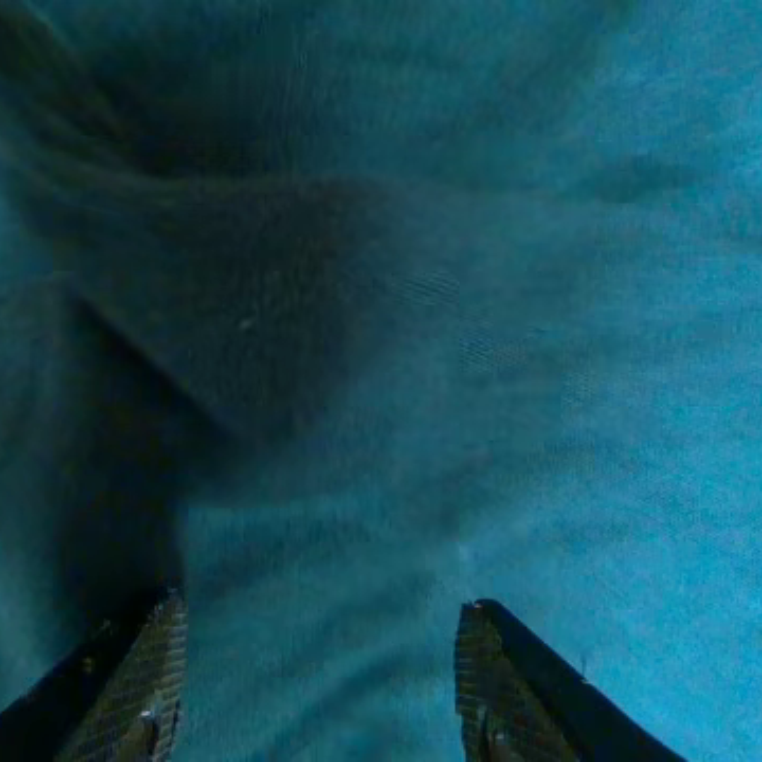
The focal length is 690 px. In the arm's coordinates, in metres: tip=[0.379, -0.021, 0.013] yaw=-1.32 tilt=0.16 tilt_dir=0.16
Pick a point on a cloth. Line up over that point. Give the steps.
Cloth: at (430, 305)
Going straight down, the gripper lands at: (318, 543)
Offset right in the image ≈ 0.017 m
Offset up in the image ≈ 0.040 m
Image right, in the arm's axes = (cos(yaw), sin(yaw)) = (cos(-1.32), sin(-1.32)) = (0.248, -0.969)
Image up, in the arm's axes = (-sin(yaw), cos(yaw)) = (0.969, 0.248)
Move = offset right * image right + offset up * image up = 0.017 * (0.248, -0.969) + 0.040 * (0.969, 0.248) = (0.043, -0.007) m
New position = tip + move = (0.379, -0.021) + (0.043, -0.007) = (0.422, -0.028) m
Distance to move = sqrt(0.043^2 + (-0.007)^2) = 0.044 m
Lined up already (within 0.02 m)? 0.044 >= 0.02, so no
